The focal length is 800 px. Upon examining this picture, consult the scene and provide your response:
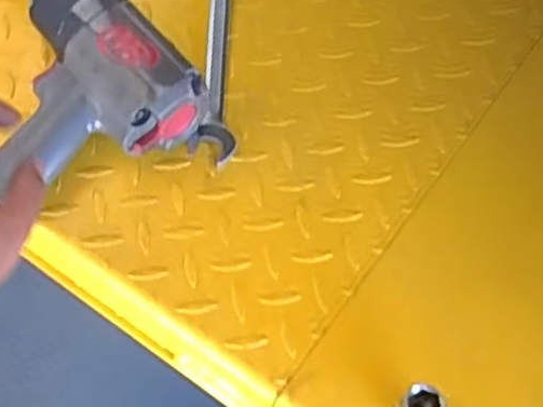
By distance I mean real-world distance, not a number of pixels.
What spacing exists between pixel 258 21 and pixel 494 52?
0.20m

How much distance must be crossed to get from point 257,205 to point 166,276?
9.1 centimetres

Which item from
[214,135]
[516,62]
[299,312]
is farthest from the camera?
[516,62]

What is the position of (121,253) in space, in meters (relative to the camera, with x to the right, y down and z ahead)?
(-0.111, 0.037, 0.579)

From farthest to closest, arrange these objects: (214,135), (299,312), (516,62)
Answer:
(516,62)
(214,135)
(299,312)

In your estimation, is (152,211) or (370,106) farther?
(370,106)

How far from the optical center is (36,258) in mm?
608

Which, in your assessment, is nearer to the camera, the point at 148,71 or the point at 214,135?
the point at 148,71

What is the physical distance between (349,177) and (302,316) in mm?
125

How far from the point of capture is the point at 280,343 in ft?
1.83

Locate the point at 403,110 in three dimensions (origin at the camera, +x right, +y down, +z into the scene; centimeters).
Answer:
(10.2, -7.3, 67.4)

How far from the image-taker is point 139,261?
1.892ft

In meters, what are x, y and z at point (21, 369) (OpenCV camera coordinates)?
(-0.479, 0.317, 1.457)

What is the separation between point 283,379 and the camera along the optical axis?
545mm

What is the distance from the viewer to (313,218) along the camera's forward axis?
61.2cm

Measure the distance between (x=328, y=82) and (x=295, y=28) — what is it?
63 mm

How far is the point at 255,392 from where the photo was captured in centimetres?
54.6

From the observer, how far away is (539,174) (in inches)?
25.97

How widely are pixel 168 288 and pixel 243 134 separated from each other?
148mm

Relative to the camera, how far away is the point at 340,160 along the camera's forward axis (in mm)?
643

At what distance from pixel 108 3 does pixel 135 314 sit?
0.782 ft

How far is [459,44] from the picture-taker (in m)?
0.72

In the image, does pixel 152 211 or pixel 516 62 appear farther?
pixel 516 62
